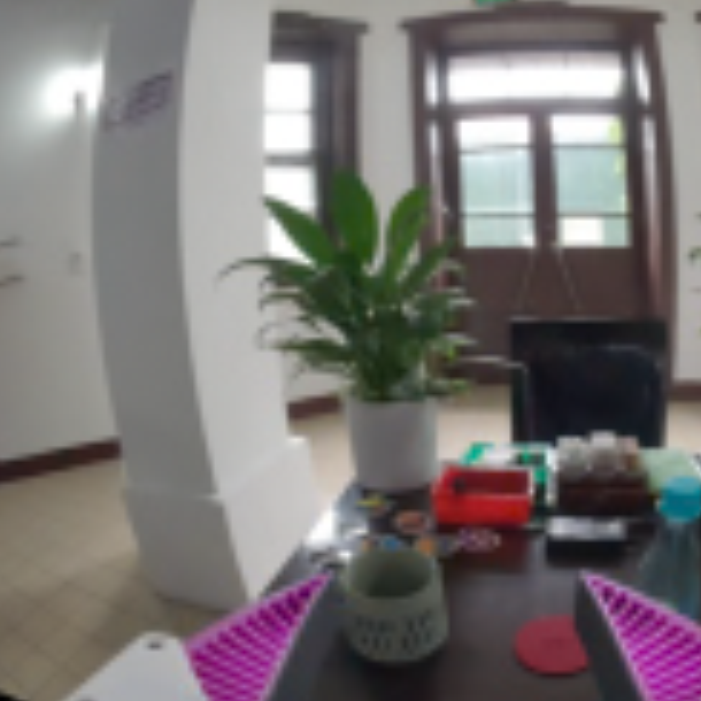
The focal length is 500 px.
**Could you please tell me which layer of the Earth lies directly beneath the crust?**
The mantle lies directly beneath the Earth's crust.

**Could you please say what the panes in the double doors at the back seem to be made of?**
Glass

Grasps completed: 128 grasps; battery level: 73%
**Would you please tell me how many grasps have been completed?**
128 grasps have been completed.

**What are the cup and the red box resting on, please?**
A dark table

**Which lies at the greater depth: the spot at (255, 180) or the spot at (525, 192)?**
spot at (525, 192)

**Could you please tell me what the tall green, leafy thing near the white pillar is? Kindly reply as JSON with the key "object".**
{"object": "potted plant"}

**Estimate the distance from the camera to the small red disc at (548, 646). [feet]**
1.3

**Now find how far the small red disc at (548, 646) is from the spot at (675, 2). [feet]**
13.3

